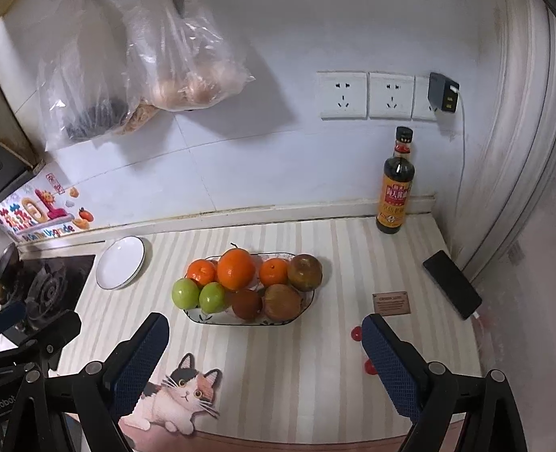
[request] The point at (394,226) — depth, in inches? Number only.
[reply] 20.1
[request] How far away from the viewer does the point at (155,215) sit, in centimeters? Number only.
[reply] 61.6
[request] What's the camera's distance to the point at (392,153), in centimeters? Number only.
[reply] 45.8
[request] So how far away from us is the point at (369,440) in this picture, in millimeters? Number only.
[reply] 264
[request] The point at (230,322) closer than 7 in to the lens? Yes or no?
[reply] no
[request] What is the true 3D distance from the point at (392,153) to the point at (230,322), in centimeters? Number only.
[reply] 46.3
